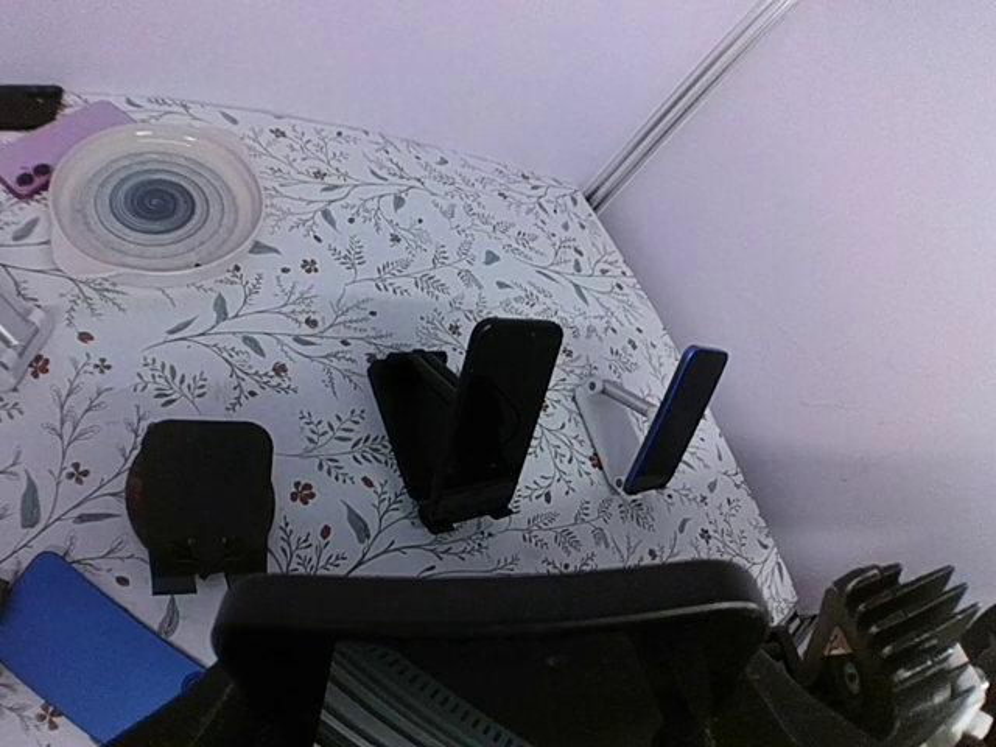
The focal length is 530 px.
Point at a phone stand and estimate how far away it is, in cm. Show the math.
Pixel: (413, 382)
Opposite edges: (398, 352), (476, 516)
Apparent size = sqrt((476 - 398)^2 + (516 - 352)^2) = 182 px
Real size: about 13.5 cm
Depth = focal length * real size / apparent size = 530 * 13.5 / 182 = 39.3 cm
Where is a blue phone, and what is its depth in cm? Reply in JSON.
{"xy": [73, 645], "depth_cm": 18.8}
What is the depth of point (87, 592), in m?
0.208
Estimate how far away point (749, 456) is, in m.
0.663
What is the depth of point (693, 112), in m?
0.710
